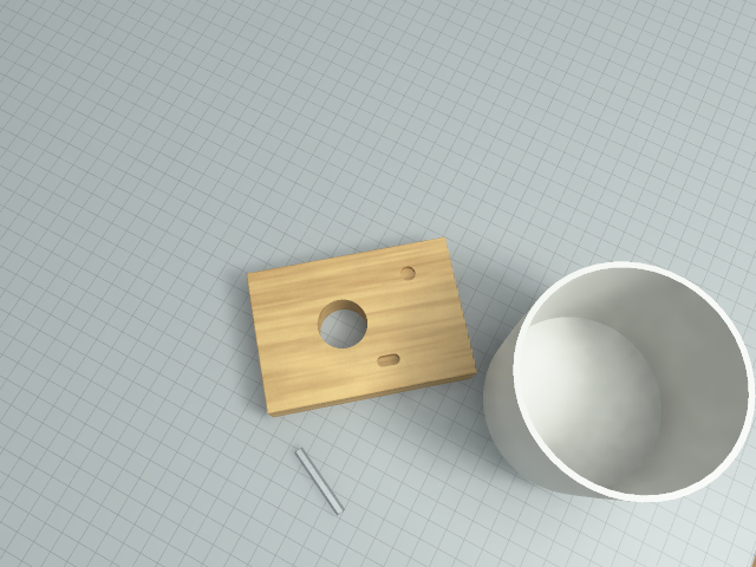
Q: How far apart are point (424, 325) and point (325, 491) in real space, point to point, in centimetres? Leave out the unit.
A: 10.0
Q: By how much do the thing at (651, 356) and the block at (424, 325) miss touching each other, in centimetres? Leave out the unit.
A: 0.7
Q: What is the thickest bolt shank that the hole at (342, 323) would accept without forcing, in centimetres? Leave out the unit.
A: 2.6
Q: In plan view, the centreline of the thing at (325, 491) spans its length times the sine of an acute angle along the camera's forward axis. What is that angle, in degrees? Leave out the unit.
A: 54
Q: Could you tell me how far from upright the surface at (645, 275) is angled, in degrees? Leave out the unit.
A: 1
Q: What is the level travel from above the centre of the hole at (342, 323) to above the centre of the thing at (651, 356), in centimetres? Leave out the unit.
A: 12.9
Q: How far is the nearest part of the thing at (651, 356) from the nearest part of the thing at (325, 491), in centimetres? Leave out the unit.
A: 8.6
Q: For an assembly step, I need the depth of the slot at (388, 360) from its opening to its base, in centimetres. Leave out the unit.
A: 0.6
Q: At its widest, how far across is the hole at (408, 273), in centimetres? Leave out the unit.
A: 0.8
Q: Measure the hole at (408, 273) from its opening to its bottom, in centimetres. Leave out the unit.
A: 0.4
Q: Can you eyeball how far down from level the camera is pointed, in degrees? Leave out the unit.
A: 74
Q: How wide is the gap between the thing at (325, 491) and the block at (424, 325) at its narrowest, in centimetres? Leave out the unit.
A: 1.8
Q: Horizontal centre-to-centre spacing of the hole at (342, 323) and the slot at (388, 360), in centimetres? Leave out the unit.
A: 3.1
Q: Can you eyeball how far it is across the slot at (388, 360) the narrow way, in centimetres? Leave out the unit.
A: 0.6
